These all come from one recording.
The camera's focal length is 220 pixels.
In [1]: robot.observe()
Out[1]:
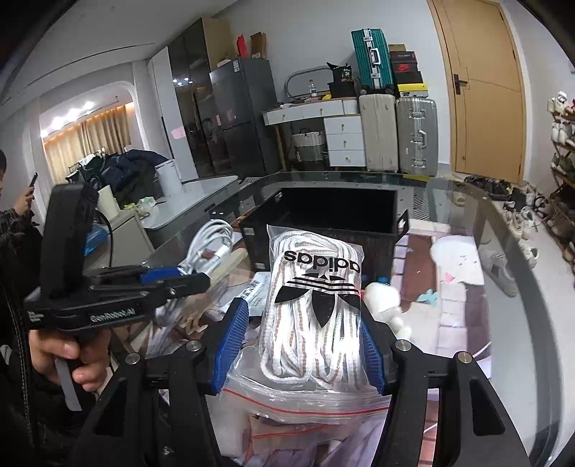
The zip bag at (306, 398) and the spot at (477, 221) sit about 427mm from each other.
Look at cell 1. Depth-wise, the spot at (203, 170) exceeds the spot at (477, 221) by 2558mm.
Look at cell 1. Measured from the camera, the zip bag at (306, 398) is 77mm away.
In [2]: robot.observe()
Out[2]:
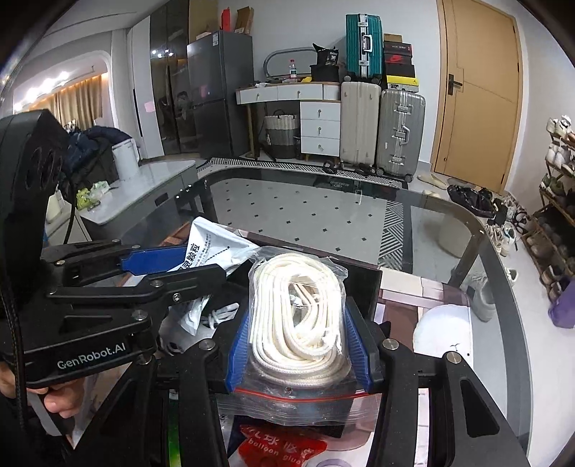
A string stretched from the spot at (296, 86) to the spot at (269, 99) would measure 282mm.
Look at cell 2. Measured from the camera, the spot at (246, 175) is 573mm away.
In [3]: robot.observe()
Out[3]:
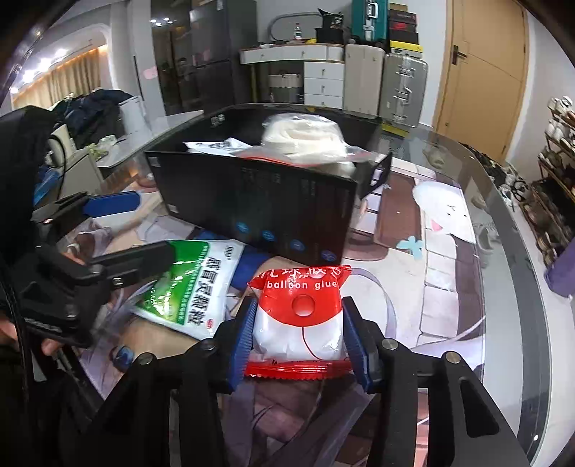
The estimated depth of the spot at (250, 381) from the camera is 102mm.
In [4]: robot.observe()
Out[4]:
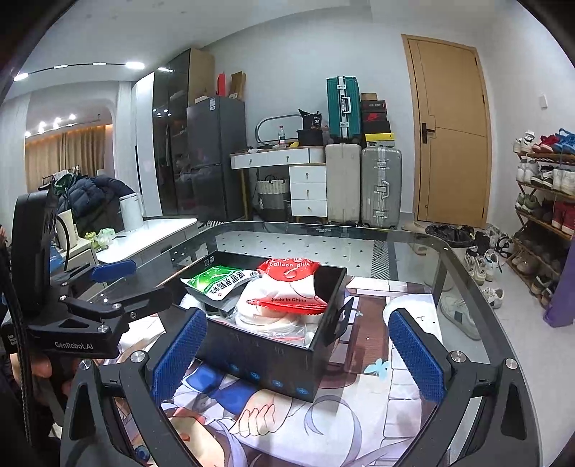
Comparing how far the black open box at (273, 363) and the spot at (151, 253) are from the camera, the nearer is the black open box at (273, 363).
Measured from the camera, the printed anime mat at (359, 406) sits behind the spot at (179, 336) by 70mm.
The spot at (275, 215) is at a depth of 2229mm.
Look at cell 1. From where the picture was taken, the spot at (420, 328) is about 178mm away.
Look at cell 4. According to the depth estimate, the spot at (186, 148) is 2225mm from the camera.
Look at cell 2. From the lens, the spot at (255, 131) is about 2069mm away.
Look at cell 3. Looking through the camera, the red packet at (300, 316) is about 104mm away.
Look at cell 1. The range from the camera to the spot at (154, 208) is 1057mm.
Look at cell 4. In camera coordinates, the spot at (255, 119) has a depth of 2256mm.
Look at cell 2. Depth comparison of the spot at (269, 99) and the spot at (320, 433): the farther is the spot at (269, 99).
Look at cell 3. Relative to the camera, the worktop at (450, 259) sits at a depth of 158mm.
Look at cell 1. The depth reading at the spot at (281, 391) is 81mm.
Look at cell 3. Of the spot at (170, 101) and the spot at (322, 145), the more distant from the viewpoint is the spot at (170, 101).
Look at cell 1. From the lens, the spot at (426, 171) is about 1548mm away.
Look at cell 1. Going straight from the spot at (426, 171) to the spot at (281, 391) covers 1955mm.
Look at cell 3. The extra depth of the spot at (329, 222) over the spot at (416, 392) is 69mm.
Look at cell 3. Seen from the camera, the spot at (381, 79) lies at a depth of 1251mm.
